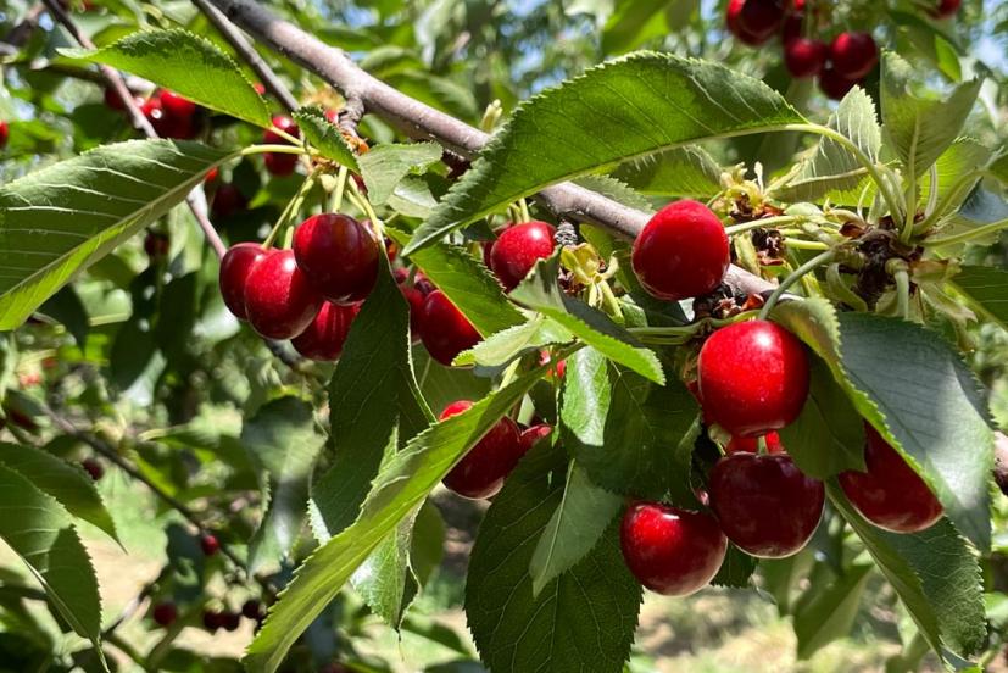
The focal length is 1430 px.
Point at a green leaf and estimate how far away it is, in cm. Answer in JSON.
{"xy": [612, 115], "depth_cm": 32.0}
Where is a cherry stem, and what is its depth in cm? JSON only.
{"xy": [795, 279], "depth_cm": 32.1}
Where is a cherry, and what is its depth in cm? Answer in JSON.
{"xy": [752, 377], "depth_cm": 29.9}
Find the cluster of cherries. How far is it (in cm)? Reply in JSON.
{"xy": [750, 413], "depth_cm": 30.2}
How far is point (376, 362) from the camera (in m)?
0.375
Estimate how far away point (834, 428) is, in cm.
30.8
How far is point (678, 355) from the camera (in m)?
0.346
